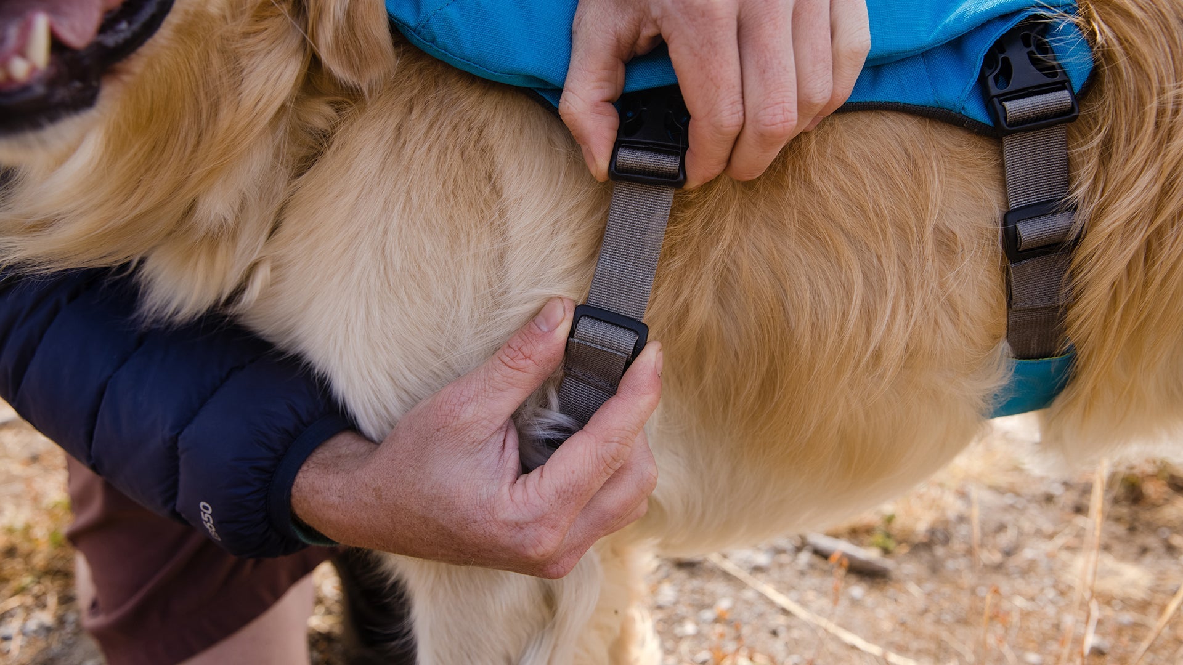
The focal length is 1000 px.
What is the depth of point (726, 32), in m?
0.380
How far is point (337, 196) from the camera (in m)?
0.441
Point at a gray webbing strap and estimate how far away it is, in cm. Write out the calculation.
Position in the image: (618, 283)
Opposite edges: (580, 425), (655, 153)
Apparent size = sqrt((655 - 580)**2 + (425 - 153)**2) = 282 px
Actual size ~ 12.0 cm
Distance from the camera = focal length * actual size / apparent size = 1000 * 12.0 / 282 = 42.6 cm
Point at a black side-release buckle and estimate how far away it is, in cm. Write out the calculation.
Position in the image: (1023, 76)
Opposite edges: (1021, 23), (1027, 130)
Apparent size = sqrt((1027 - 1021)**2 + (130 - 23)**2) = 107 px
Actual size ~ 4.6 cm
Distance from the camera = focal length * actual size / apparent size = 1000 * 4.6 / 107 = 43.0 cm
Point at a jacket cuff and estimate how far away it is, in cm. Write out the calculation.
Position in the image: (289, 479)
Opposite edges: (284, 535), (325, 415)
Apparent size = sqrt((325 - 284)**2 + (535 - 415)**2) = 127 px
Actual size ~ 5.8 cm
Distance from the camera = focal length * actual size / apparent size = 1000 * 5.8 / 127 = 45.7 cm
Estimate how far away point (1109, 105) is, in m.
0.435
